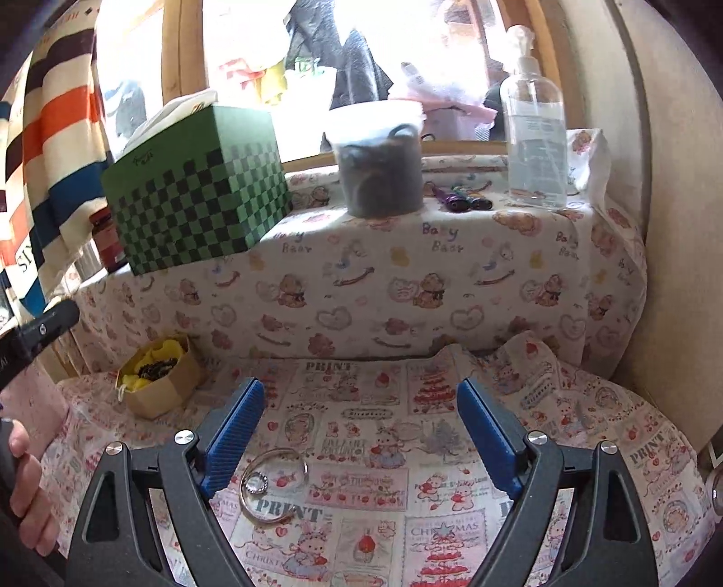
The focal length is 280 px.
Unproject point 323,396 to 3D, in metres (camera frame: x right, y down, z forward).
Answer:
(-0.037, 0.089, 0.257)

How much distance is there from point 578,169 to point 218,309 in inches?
17.06

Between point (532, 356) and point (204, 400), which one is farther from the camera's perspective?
point (204, 400)

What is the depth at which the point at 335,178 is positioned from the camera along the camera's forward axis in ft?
1.009

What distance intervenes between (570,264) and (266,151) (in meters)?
0.330

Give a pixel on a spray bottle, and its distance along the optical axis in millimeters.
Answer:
(536, 131), 200 millimeters

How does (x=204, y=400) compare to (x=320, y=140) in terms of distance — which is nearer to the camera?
(x=204, y=400)

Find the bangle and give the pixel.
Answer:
[276,486]

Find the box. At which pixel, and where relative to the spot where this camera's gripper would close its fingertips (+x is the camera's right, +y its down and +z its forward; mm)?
[158,389], offset (-218, 54, 100)

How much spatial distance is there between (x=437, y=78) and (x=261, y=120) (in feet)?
0.870

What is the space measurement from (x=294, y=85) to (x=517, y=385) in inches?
29.75

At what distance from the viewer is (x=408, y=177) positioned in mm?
225

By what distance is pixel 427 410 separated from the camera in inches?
8.84

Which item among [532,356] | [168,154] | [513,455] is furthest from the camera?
[532,356]

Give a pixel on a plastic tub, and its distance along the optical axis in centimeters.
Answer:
(380, 158), 21.0 centimeters

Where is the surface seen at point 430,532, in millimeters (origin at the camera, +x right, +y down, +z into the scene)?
(45, 148, 131)

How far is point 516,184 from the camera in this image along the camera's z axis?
9.78 inches

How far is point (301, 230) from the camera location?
238 millimetres

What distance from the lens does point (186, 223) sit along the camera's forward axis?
0.206m

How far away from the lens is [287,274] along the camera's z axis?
25.3cm

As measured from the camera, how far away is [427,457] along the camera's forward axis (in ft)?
0.603
